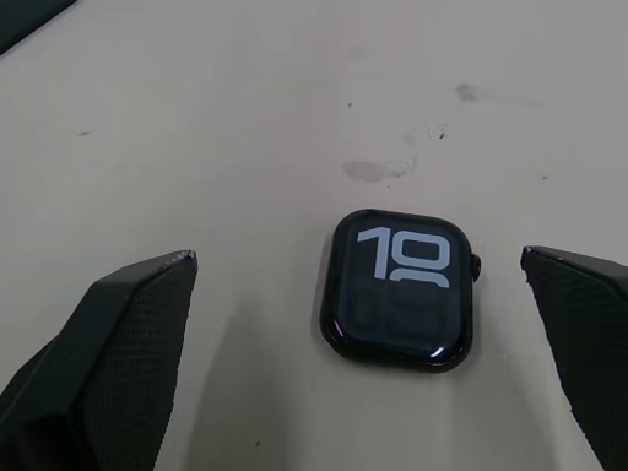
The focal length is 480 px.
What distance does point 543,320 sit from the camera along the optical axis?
9.9cm

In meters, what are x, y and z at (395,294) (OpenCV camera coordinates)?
(0.019, 0.014, 0.114)

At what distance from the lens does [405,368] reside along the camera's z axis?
0.112 metres

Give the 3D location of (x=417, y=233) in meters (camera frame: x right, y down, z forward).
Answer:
(0.026, -0.001, 0.123)

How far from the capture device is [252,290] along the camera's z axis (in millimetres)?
121

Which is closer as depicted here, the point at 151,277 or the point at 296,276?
the point at 151,277

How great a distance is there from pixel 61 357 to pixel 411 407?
0.074m

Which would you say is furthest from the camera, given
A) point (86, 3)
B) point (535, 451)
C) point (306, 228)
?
point (86, 3)

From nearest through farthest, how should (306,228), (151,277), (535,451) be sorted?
(151,277) < (535,451) < (306,228)

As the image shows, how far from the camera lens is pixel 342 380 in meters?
0.110

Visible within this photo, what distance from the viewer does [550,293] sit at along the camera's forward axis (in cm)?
9.6

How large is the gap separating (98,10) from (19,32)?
1.21 inches

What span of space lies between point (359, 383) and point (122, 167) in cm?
9.2

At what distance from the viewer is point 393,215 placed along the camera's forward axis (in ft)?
0.418

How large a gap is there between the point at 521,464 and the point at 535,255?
4.3cm

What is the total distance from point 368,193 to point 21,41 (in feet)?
0.472

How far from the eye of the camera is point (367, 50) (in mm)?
177

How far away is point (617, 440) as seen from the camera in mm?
74

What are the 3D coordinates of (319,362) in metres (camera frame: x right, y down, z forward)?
(0.001, 0.029, 0.112)

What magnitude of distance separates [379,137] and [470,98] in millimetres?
39

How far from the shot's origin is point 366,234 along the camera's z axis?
0.123m

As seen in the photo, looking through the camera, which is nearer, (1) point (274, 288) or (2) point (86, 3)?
(1) point (274, 288)

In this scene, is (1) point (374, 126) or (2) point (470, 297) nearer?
(2) point (470, 297)
